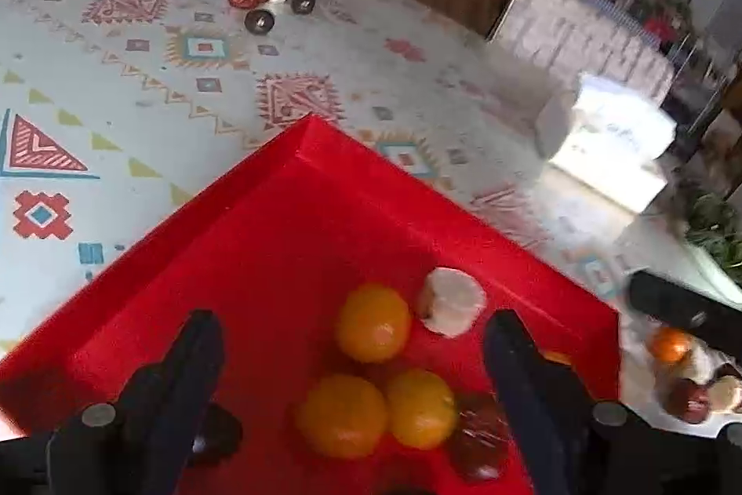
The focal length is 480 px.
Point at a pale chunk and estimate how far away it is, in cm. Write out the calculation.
Pixel: (452, 302)
Edge pixels: (435, 332), (465, 273)
Size in the image = √((465 − 435)² + (332 − 273)²) = 66 px
Actual size ≈ 3.5 cm
Depth = focal length × actual size / size in the image = 480 × 3.5 / 66 = 25.5 cm
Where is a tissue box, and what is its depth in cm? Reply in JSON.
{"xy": [609, 141], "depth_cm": 43.7}
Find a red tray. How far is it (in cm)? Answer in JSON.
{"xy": [280, 212], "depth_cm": 26.6}
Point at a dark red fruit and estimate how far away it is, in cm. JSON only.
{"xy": [480, 435], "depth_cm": 18.3}
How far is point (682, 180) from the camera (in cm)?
52.9
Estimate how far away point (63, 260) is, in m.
0.190
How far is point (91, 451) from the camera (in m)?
0.061
